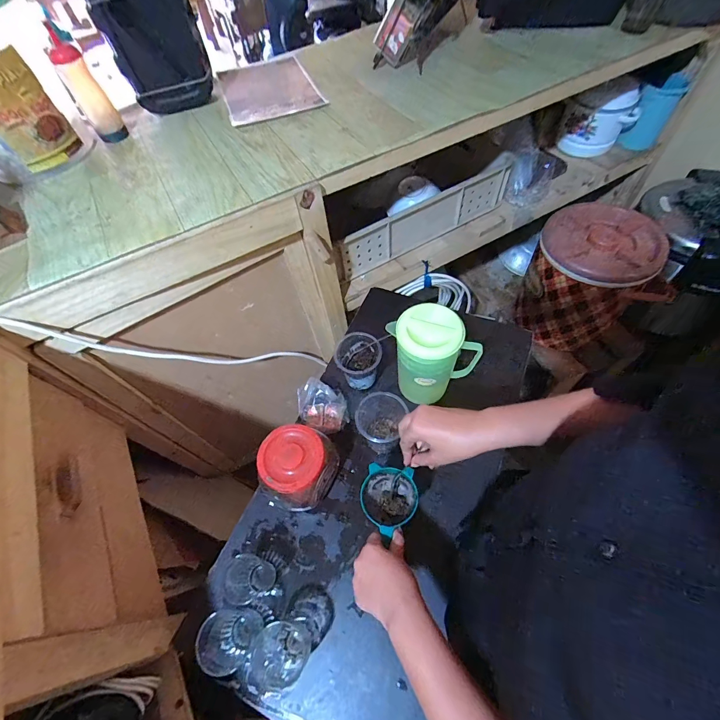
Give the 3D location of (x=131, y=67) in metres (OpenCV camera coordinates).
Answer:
(-0.480, -0.613, 0.745)

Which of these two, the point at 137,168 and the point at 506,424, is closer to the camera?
the point at 506,424

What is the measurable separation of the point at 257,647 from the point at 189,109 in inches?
43.08

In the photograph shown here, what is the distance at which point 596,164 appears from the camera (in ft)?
3.684

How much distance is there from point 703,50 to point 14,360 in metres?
1.691

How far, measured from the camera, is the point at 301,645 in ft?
1.762

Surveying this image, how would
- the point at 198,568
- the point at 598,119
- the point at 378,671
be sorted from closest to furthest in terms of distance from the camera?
1. the point at 378,671
2. the point at 198,568
3. the point at 598,119

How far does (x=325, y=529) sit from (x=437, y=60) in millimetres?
1109

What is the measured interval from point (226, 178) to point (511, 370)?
2.243 ft

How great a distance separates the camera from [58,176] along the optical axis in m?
0.728

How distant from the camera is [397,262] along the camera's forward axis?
0.964 metres

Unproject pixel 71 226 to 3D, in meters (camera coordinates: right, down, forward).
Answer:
(-0.514, -0.238, 0.632)

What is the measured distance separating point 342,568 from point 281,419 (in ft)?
2.189

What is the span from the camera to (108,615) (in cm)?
49.6

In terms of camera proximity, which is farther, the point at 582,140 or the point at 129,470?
the point at 582,140

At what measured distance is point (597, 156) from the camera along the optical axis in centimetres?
111.8

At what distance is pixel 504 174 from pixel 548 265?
279mm

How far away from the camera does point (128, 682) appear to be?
484 mm

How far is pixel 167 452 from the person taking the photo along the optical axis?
1003mm

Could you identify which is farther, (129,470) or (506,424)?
(129,470)

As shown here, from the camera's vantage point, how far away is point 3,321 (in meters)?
0.553

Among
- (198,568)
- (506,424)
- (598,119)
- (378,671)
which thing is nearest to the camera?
(506,424)

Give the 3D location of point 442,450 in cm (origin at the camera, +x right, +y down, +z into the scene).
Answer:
(10.1, 11.1, 43.4)
